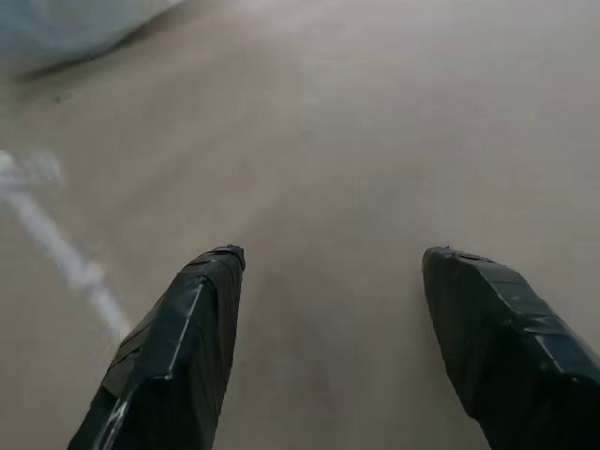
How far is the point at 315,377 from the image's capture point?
93 millimetres

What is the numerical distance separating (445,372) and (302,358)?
1.38 inches

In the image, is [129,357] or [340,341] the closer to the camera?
[129,357]

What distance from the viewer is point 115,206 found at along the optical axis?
0.144 m

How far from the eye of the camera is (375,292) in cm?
10.4

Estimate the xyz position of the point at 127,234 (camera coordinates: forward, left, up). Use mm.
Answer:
(135, 61, -4)

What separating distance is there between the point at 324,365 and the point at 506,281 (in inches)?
1.89

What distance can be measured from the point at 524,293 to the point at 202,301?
59mm

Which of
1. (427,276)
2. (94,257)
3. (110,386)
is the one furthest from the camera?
(94,257)

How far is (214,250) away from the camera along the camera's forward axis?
0.094 m

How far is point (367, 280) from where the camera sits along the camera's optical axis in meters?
0.107

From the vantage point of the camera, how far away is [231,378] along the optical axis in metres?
0.094

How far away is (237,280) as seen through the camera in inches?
3.62

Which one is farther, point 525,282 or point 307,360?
point 307,360

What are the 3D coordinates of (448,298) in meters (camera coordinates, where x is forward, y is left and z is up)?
(0.081, -0.034, -0.016)

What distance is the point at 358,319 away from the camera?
10.1 centimetres

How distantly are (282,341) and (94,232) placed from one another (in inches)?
3.39

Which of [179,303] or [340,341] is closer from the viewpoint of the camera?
[179,303]

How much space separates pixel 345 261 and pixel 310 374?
34 mm

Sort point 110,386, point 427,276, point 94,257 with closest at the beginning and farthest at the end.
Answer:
point 110,386
point 427,276
point 94,257

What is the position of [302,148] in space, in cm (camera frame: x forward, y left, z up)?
(14.7, -0.3, 3.0)

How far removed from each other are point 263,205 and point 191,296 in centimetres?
6.8

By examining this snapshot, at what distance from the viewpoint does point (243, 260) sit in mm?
105
